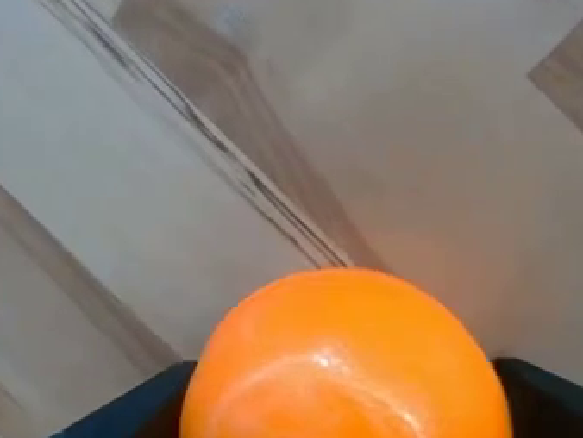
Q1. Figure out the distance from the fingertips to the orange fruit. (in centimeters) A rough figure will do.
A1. 3

